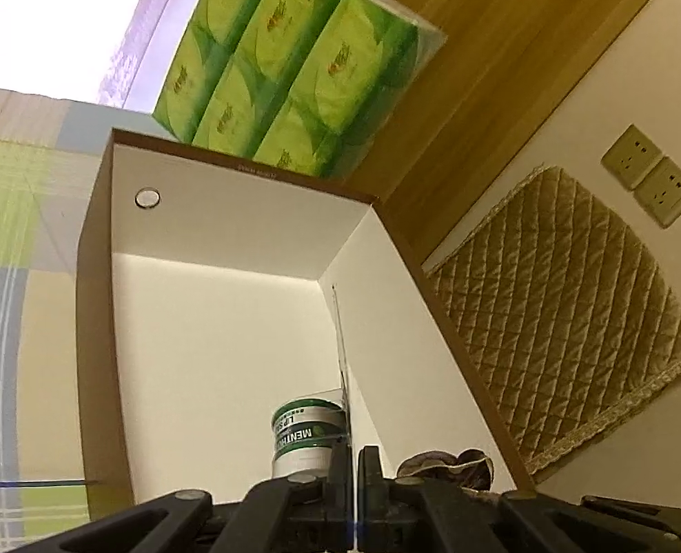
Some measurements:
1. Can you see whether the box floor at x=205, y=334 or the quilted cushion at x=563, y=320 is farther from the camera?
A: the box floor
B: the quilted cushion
B: the quilted cushion
